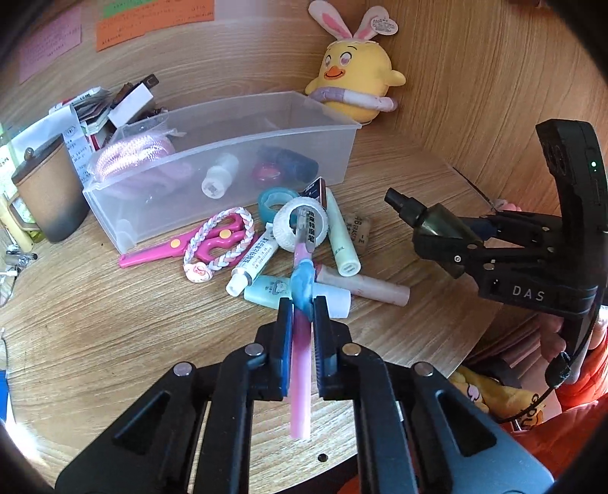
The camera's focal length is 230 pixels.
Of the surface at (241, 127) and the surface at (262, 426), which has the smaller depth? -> The surface at (262, 426) is the nearer one.
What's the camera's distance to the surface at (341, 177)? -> Around 253 mm.
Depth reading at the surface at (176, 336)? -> I'd estimate 135 mm.
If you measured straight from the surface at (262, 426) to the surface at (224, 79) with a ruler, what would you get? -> About 480 mm, straight-line.
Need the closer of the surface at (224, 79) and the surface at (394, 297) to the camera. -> The closer one is the surface at (394, 297).
